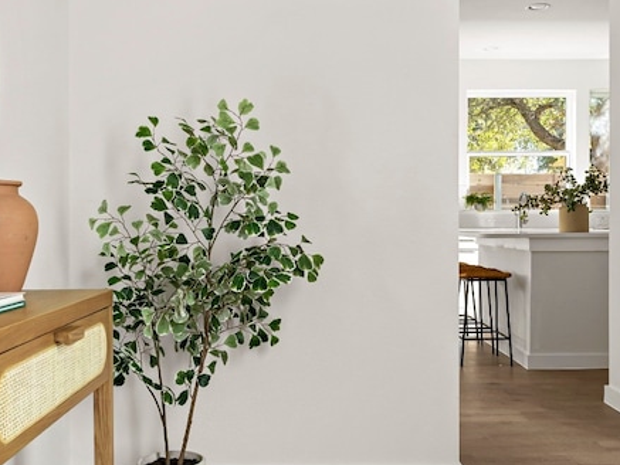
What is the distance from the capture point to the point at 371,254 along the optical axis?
260 centimetres

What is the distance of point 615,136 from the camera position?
378 cm

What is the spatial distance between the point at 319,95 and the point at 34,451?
5.19ft

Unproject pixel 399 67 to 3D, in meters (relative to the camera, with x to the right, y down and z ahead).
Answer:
(0.33, -0.62, 2.58)

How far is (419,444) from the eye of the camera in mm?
2596

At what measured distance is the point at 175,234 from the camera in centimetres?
255

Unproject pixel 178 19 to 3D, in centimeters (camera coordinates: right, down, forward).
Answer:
(-50, -80, 258)

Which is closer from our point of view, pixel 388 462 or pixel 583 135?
pixel 388 462

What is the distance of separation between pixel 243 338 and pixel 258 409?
13.6 inches

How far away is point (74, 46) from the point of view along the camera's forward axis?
8.43 ft

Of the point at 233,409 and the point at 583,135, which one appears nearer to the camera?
the point at 233,409

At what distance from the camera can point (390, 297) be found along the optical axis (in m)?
2.60

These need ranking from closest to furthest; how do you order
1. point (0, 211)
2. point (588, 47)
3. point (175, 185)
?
point (0, 211) < point (175, 185) < point (588, 47)

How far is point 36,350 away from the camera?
4.26 feet

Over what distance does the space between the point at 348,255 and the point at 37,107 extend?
1211mm

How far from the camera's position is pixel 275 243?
2577mm

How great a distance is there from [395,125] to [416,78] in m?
0.19

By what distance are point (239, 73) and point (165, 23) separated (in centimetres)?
33

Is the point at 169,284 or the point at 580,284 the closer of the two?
the point at 169,284

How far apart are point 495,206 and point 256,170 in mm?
5756

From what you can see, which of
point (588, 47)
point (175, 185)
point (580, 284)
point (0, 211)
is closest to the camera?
point (0, 211)

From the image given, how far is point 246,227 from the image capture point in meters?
2.24

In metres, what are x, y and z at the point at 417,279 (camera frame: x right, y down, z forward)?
(0.41, 0.18, 2.60)
